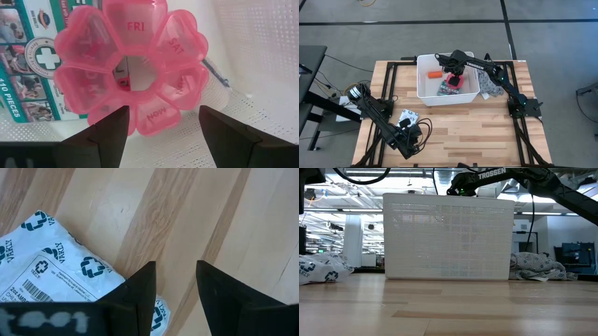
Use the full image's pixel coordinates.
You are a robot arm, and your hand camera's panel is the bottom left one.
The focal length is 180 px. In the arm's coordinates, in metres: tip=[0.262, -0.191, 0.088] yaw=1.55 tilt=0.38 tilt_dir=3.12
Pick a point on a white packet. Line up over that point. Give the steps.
White packet: at (35, 272)
Going straight down, the gripper lands at: (170, 256)
Gap right in the picture ≈ -0.130 m
Gap up in the picture ≈ -0.013 m
Picture right, in the arm's axes = (cos(yaw), sin(yaw)) = (cos(1.55), sin(1.55)) = (0.021, 1.000)
Picture up, in the arm's axes = (-sin(yaw), cos(yaw)) = (-1.000, 0.021)
Move = gap right × picture right + gap up × picture up = -0.130 × (0.021, 1.000) + (-0.013) × (-1.000, 0.021) = (0.010, -0.130) m
Target = tip + move = (0.262, -0.191) + (0.010, -0.130) = (0.272, -0.321) m
Length of the move = √(0.010² + (-0.130)²) = 0.130 m
Lined up already (within 0.02 m)? 0.130 ≥ 0.02, so no
